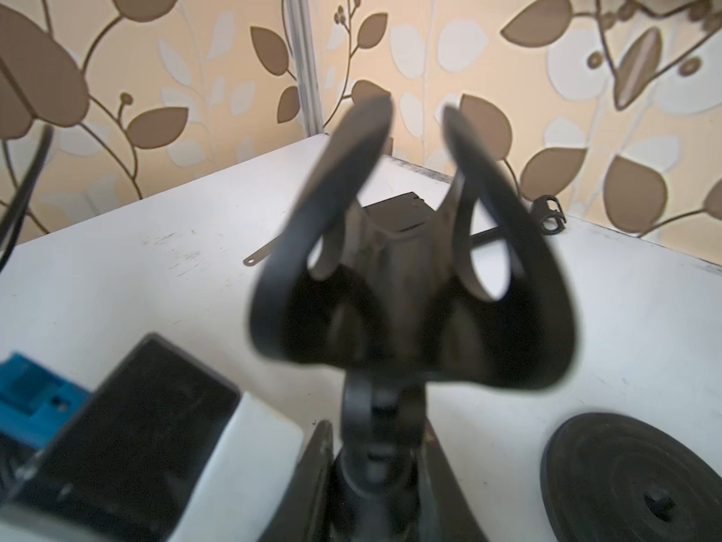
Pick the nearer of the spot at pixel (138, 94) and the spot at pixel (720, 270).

the spot at pixel (720, 270)

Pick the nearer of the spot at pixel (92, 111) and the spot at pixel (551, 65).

the spot at pixel (551, 65)

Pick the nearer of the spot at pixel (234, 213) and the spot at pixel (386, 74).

the spot at pixel (234, 213)

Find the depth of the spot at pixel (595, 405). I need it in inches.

roughly 9.4 inches

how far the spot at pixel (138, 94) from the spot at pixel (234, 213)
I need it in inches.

roughly 10.1 inches

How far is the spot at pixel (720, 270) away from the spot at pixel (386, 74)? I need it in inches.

roughly 21.5 inches

